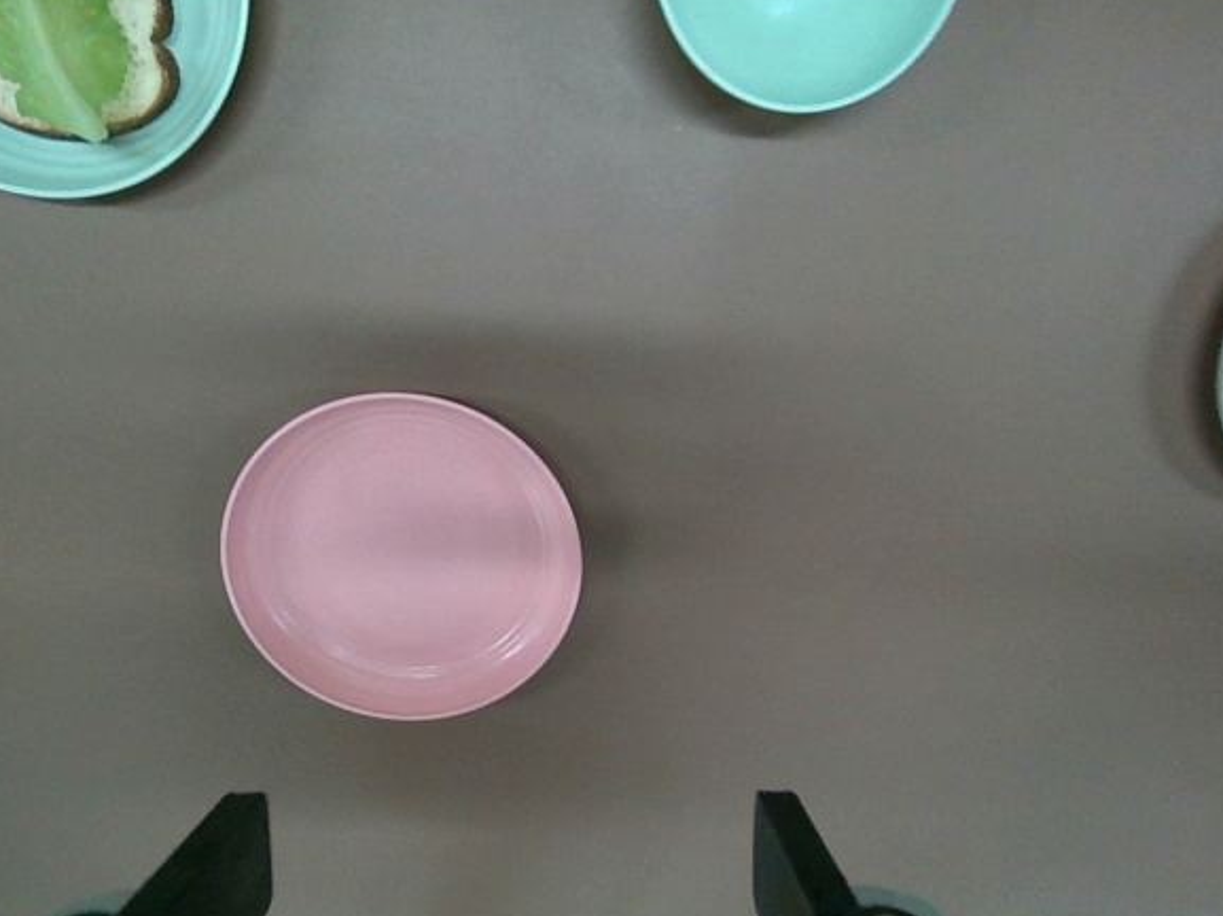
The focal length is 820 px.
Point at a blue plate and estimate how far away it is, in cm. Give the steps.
Location: (793, 45)
Endpoints: (681, 46), (927, 46)
Apparent size = 927 - 681 = 246 px
True size: about 10.5 cm
Distance from the camera = focal length * true size / apparent size = 820 * 10.5 / 246 = 35.0 cm
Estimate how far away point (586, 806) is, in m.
0.546
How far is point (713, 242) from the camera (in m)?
0.428
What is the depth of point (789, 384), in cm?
45.5
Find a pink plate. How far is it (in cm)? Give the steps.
Location: (401, 562)
Endpoints: (223, 557), (579, 557)
Apparent size = 579 - 223 = 356 px
True size: about 19.7 cm
Distance from the camera = focal length * true size / apparent size = 820 * 19.7 / 356 = 45.4 cm
